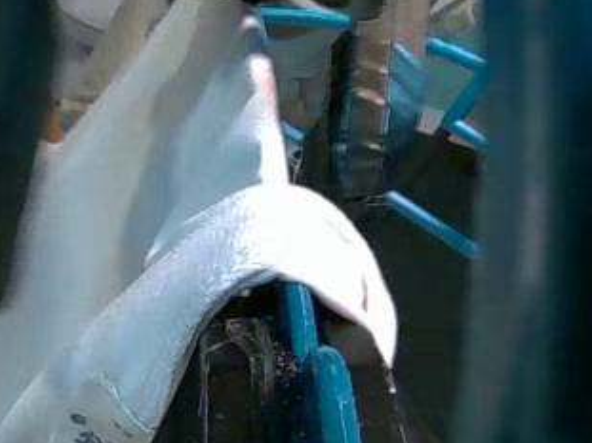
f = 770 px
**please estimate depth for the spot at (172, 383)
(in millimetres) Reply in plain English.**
The depth of the spot at (172, 383) is 78 millimetres.

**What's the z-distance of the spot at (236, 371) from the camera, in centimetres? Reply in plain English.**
Seen from the camera, the spot at (236, 371) lies at a depth of 7.7 centimetres.

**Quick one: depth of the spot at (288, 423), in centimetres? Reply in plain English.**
In camera coordinates, the spot at (288, 423) has a depth of 7.2 centimetres.

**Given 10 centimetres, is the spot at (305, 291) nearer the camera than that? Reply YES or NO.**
YES

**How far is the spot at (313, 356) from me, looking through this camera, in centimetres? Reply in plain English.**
The estimated depth of the spot at (313, 356) from the camera is 7.6 centimetres.

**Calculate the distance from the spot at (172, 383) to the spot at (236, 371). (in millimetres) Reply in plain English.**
The spot at (172, 383) and the spot at (236, 371) are 7 millimetres apart.

